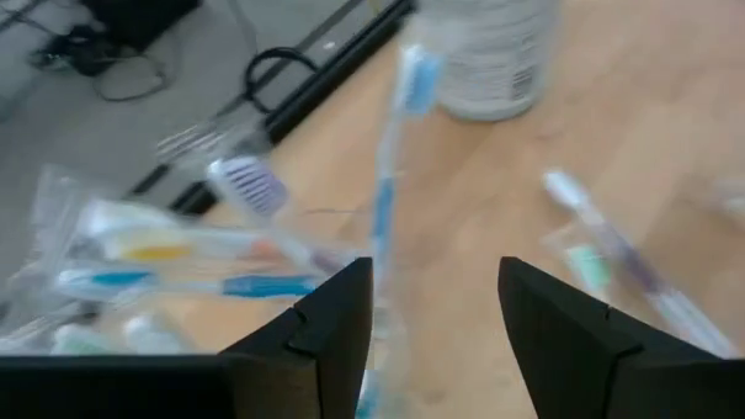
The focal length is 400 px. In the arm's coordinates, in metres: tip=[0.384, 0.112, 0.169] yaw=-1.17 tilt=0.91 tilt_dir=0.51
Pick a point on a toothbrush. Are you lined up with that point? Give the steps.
Toothbrush: at (680, 312)
Going straight down, the gripper lands at: (453, 371)
Gap right in the picture ≈ 0.141 m
Gap up in the picture ≈ 0.027 m
Picture right, in the arm's axes = (cos(yaw), sin(yaw)) = (cos(-1.17), sin(-1.17)) = (0.390, -0.921)
Picture up, in the arm's axes = (-sin(yaw), cos(yaw)) = (0.921, 0.390)
Move = gap right × picture right + gap up × picture up = 0.141 × (0.390, -0.921) + 0.027 × (0.921, 0.390) = (0.080, -0.119) m
Goal = tip + move = (0.384, 0.112) + (0.080, -0.119) = (0.464, -0.007) m
Distance to move = √(0.080² + (-0.119)²) = 0.143 m
Lined up (within 0.02 m)? 0.143 ≥ 0.02, so no
